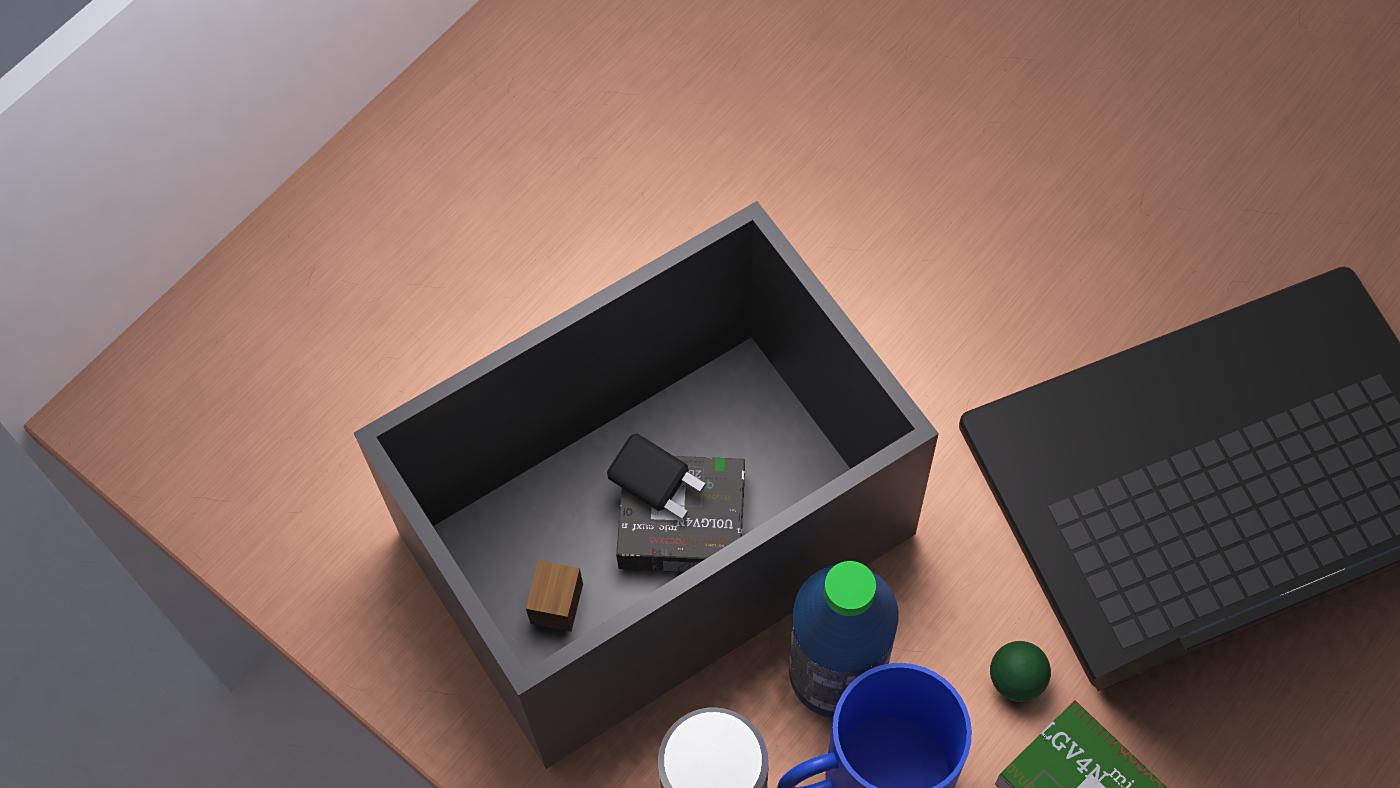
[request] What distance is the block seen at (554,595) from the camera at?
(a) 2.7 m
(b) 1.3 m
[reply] b
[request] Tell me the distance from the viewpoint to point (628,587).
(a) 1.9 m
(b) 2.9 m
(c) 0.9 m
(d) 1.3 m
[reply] d
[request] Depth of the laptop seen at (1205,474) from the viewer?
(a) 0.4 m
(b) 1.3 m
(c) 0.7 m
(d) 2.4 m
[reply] b
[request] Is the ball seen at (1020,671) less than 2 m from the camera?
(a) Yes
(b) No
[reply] a
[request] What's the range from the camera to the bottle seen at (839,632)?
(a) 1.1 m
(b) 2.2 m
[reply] a
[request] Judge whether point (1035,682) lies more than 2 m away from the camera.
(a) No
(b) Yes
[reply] a
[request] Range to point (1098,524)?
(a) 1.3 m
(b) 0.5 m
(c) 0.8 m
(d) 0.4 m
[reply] a
